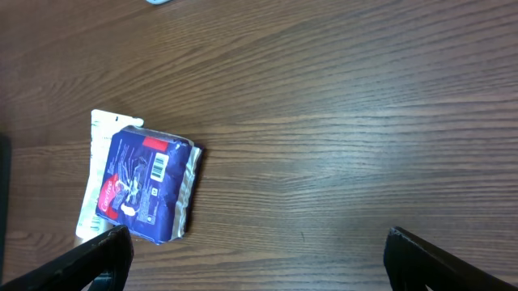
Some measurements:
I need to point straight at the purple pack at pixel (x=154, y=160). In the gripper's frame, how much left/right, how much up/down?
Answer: Shift 12.7 centimeters to the left and 8.0 centimeters down.
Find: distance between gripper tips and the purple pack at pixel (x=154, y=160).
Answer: I'd put it at 25.9 centimeters.
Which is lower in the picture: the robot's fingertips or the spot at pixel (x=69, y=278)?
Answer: The spot at pixel (x=69, y=278) is lower in the picture.
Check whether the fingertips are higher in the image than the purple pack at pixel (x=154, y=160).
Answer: No.
